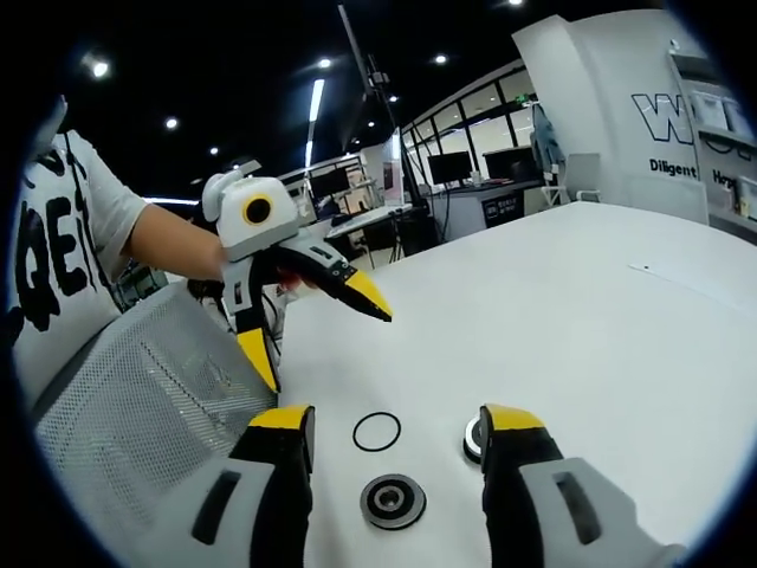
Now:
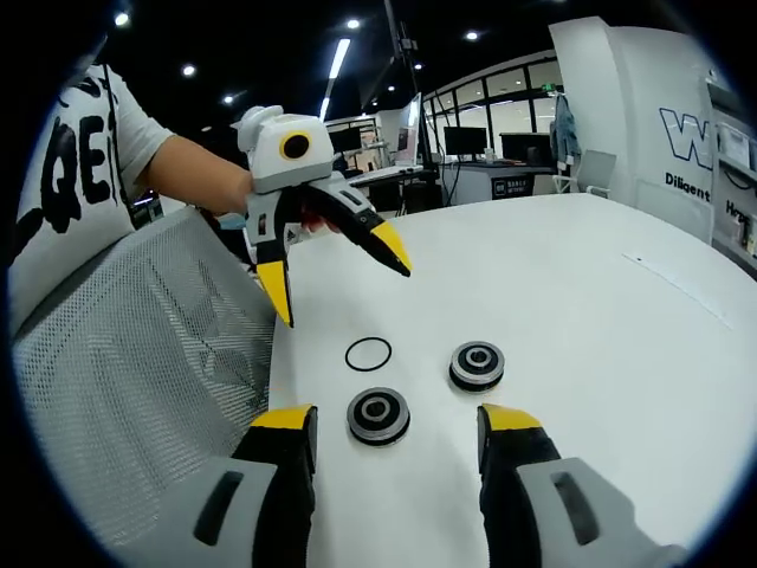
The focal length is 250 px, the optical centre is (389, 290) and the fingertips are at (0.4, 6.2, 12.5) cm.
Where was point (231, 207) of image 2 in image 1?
[211, 276]
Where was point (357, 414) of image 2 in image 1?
[371, 504]
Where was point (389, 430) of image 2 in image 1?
[405, 518]
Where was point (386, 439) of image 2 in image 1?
[403, 526]
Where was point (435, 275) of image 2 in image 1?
[432, 322]
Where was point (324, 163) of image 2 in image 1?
[290, 222]
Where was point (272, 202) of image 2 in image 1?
[245, 269]
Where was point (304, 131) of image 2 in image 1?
[263, 194]
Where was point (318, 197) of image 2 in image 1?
[290, 256]
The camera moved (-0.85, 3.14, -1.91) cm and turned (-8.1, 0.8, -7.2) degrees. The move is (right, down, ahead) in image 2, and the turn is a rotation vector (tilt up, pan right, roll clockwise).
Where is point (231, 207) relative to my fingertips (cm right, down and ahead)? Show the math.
In image 1: (211, 276)
Lens distortion: large, but it mostly cancels out here
With the camera's turn undone = (211, 276) rotated by (8.1, -0.8, 7.2) degrees = (207, 216)
Parallax in x = 207 - 231 = -24 px
Pixels from centre = 207 - 389 = -182 px
Depth = (focal length · move right - pixels from centre · move ahead) / parallax = (250 · (-0.85) - (-182) · (-1.91)) / (-24) = (-212.5 - 347.62) / (-24) = -560.12 / (-24) = 23.3 cm
Right of the camera ≈ -18.1 cm
Down from the camera ≈ -9.5 cm
From the fingertips = (right, down, depth) - fingertips = (-18.1, -9.5, 23.3) - (0.4, 6.2, 12.5) = (-18.5, -15.7, 10.8) cm
Between the fingers? no
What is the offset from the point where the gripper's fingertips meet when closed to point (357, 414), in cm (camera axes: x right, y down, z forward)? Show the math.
In image 1: (371, 504)
Lens distortion: too large to triangulate
Estimated depth ≈ 15.0 cm
Right of the camera ≈ -2.1 cm
Down from the camera ≈ 8.2 cm
From the fingertips = (right, down, depth) - fingertips = (-2.1, 8.2, 15.0) - (0.4, 6.2, 12.5) = (-2.5, 2.0, 2.5) cm
Between the fingers? no
